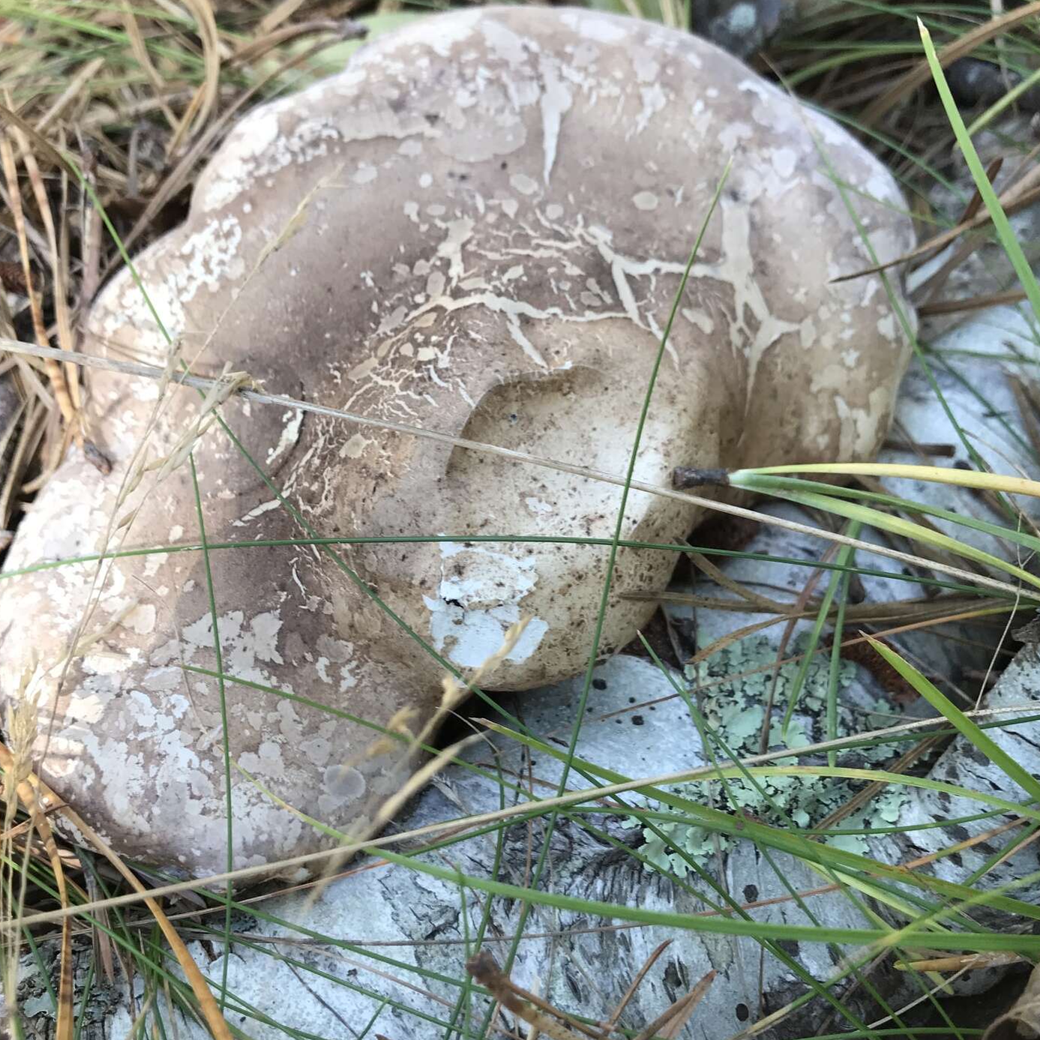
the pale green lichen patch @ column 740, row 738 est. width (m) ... 0.04
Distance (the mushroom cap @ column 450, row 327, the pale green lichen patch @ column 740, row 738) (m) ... 0.08
